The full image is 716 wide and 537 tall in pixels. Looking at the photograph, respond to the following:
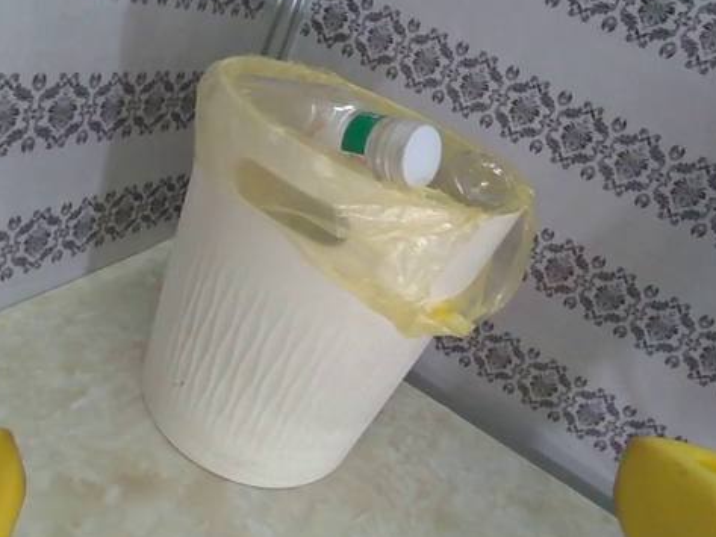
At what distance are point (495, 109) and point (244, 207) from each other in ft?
1.196

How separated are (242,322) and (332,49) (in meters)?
0.401

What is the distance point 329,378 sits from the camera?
441 millimetres

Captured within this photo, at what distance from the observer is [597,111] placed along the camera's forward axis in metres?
0.613

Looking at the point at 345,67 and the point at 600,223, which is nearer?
the point at 600,223

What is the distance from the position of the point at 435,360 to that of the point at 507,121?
1.001 ft

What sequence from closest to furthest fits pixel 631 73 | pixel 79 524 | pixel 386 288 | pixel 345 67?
pixel 386 288 → pixel 79 524 → pixel 631 73 → pixel 345 67

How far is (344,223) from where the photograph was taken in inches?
13.56

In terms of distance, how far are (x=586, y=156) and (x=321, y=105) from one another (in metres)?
0.314

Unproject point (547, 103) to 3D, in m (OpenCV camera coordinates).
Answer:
(0.196, -0.172, 0.627)

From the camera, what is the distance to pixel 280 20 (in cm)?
67.7

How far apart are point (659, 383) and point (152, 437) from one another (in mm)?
533

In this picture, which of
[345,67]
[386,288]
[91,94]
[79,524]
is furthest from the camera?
[345,67]

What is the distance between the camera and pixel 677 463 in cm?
8.5

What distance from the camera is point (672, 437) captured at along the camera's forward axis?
0.687 meters

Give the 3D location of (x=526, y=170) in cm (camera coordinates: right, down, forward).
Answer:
(18.1, -10.7, 65.5)

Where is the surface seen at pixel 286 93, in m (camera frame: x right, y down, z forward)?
(-0.053, -0.130, 0.435)

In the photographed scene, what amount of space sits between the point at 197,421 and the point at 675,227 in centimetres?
50.1

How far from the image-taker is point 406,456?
24.66 inches

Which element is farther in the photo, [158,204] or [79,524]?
[158,204]

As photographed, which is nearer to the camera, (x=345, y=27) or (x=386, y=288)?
(x=386, y=288)

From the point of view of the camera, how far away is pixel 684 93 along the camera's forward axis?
58.1 centimetres

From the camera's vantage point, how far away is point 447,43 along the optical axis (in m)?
0.643
